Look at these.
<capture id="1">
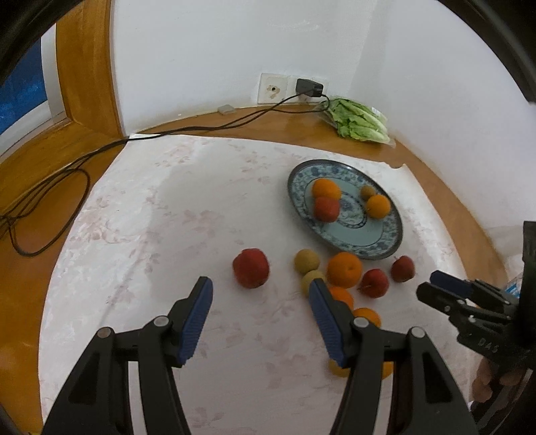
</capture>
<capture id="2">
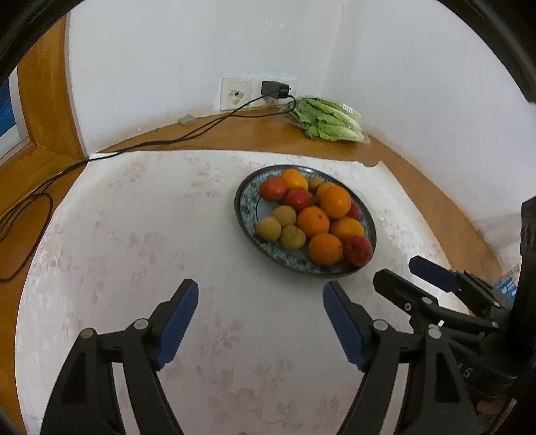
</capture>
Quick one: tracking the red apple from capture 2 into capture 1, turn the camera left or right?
left
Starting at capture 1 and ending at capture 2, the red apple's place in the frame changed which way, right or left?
right
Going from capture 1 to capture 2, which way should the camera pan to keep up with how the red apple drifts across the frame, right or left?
right
